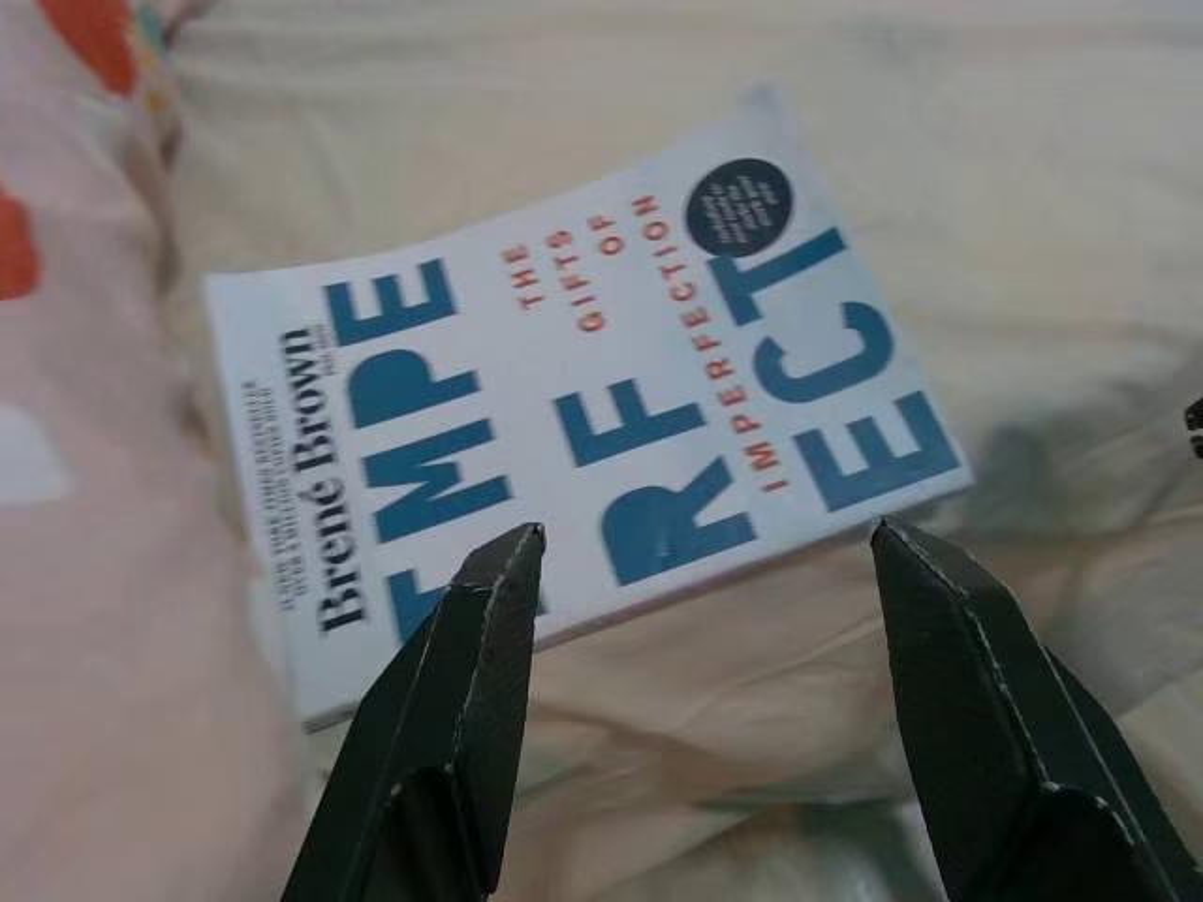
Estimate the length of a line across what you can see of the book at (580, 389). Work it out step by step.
Real size ≈ 19.2 cm
Endpoints: (245, 506), (875, 288)
Size in the image = √((875 - 245)² + (506 - 288)²) = 667 px
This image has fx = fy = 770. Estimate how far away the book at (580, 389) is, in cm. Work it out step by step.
Depth = focal length × real size / size in the image = 770 × 19.2 / 667 = 22.2 cm
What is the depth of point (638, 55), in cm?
35.3
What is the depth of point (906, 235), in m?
0.269
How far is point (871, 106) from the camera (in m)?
0.311
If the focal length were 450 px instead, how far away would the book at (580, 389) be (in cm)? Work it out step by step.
Depth = focal length × real size / size in the image = 450 × 19.2 / 667 = 13.0 cm
